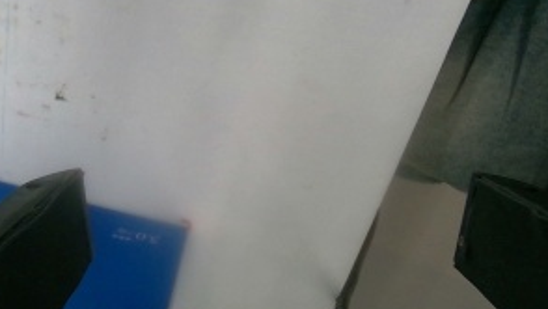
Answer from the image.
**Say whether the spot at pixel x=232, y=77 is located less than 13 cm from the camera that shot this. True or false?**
False

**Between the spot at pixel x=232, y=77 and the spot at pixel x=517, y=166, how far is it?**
33 cm

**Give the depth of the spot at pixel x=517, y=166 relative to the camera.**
44 cm

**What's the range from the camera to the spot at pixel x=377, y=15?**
28 cm

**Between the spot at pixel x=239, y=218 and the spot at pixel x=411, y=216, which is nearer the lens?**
The spot at pixel x=239, y=218

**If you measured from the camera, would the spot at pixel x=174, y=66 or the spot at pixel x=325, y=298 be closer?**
The spot at pixel x=174, y=66

